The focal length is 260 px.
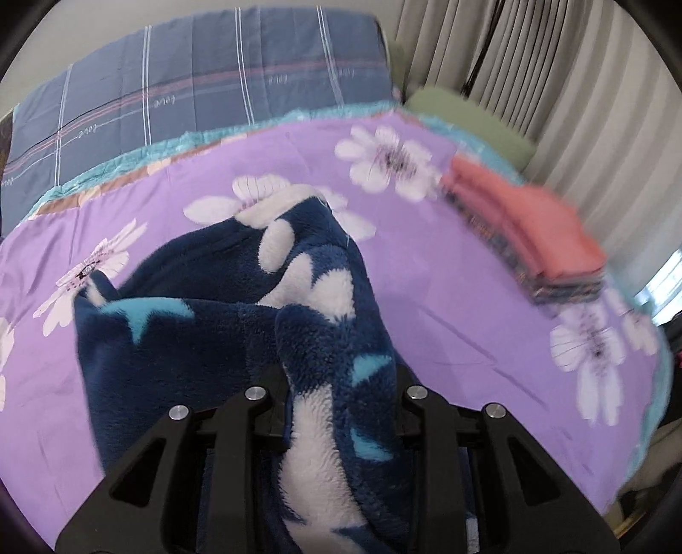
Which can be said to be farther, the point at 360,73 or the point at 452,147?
the point at 360,73

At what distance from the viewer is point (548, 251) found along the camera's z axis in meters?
0.227

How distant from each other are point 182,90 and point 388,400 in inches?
33.60

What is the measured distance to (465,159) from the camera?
14.26 inches

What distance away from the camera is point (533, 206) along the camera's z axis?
0.263 metres

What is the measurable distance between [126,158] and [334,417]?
29.60 inches

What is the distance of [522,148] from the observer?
0.622m

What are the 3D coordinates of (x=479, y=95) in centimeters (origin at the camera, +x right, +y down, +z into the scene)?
(58.2, -74.7, 76.0)

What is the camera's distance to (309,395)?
0.079 m

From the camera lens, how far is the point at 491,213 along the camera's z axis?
1.027ft

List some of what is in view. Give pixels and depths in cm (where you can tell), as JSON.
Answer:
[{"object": "green cushion", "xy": [469, 124], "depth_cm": 70.6}, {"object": "purple floral bedsheet", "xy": [448, 298], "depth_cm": 25.9}, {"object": "curtain", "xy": [554, 85]}, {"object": "blue plaid quilt", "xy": [192, 90], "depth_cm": 52.5}, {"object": "navy fleece garment", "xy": [222, 307]}]

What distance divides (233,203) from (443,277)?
0.281m

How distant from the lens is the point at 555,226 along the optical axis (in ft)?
0.845

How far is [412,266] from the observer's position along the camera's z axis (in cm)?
28.2

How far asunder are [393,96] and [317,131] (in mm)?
543

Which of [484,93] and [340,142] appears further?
[484,93]

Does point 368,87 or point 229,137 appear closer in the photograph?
point 229,137

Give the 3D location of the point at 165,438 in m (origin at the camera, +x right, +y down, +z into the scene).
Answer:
(-0.048, 0.045, 0.052)
